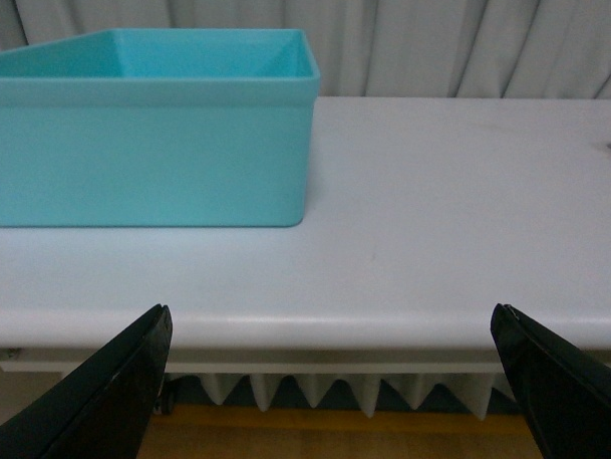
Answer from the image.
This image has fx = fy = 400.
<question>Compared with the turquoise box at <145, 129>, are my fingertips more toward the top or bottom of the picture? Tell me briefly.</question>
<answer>The fingertips are closer to the bottom edge than the turquoise box at <145, 129>.</answer>
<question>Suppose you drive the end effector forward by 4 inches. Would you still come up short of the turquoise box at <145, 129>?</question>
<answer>yes</answer>
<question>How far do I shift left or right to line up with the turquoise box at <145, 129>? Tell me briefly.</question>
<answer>Just about 4.1 inches left.</answer>
